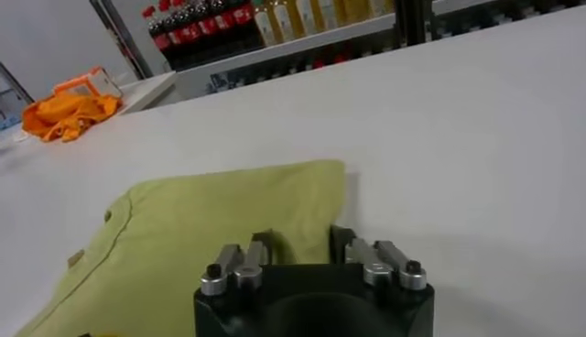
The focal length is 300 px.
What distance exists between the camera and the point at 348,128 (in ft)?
1.159

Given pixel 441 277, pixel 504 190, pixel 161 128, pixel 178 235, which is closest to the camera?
pixel 441 277

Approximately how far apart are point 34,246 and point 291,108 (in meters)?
0.351

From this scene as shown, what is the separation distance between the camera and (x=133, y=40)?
1.226 metres

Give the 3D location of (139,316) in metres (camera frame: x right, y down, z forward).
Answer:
(-0.120, 0.110, 0.231)

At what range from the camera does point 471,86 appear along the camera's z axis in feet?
1.152

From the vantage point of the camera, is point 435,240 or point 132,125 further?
point 132,125

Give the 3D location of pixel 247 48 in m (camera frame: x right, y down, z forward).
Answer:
(-0.173, -0.439, 1.073)

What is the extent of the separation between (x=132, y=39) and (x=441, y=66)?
1.242 metres

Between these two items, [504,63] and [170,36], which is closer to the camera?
[504,63]

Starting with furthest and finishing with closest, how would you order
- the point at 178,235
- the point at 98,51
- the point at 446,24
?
the point at 98,51 → the point at 446,24 → the point at 178,235

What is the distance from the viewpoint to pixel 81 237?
33.0cm

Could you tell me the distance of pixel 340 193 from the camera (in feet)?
0.819

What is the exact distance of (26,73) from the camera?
2.140 metres

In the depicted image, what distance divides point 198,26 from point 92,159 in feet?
2.518

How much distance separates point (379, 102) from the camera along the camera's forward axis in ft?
1.248

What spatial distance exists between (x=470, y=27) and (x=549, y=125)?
877 mm

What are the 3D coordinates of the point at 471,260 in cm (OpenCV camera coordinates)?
(11.2, 5.7, 19.4)

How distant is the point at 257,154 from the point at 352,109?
0.132 metres

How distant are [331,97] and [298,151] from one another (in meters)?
0.123

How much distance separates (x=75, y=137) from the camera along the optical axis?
2.018 ft

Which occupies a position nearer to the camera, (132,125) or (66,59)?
(132,125)

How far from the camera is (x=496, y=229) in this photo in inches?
8.10
